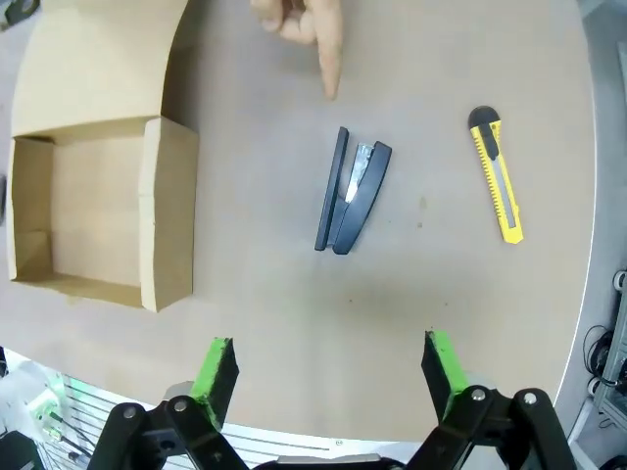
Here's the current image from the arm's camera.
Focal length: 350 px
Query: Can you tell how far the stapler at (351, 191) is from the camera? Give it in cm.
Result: 33.4 centimetres
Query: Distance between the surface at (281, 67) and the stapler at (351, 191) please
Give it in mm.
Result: 157 millimetres
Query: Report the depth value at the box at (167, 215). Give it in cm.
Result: 31.8 centimetres
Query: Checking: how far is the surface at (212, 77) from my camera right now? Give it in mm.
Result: 358 millimetres
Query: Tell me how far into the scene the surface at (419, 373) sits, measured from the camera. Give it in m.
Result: 0.366 metres
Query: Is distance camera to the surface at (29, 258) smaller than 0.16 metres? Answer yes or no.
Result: no
